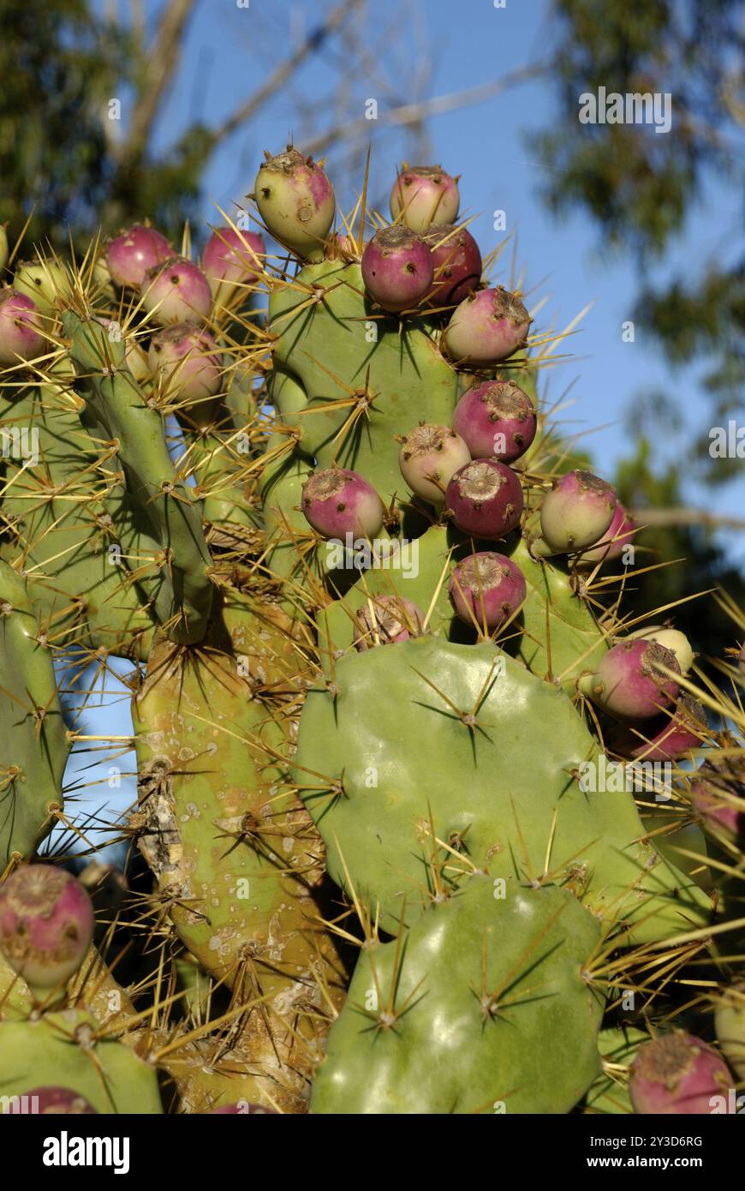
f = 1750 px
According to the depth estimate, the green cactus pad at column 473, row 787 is 955 mm from the camera.
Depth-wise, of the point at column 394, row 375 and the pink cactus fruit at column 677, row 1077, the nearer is the pink cactus fruit at column 677, row 1077.
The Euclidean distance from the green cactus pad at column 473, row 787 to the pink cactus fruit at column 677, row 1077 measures 197 mm.
